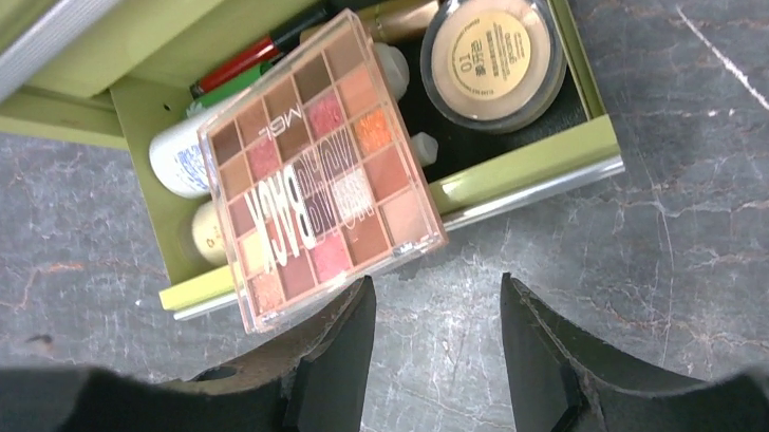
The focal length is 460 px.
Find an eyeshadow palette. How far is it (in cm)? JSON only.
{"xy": [326, 210], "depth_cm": 18.7}
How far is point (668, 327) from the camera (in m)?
0.205
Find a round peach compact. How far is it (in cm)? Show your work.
Position in the image: (494, 62)
Edges: (422, 77), (557, 38)
Apparent size = √((557 − 422)² + (77 − 38)²) = 141 px
Actual size ≈ 6.0 cm
Distance from the camera = focal length × actual size / apparent size = 460 × 6.0 / 141 = 19.6 cm
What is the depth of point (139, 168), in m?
0.252
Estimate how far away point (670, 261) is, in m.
0.204
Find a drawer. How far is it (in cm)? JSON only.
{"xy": [563, 154], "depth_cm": 15.6}
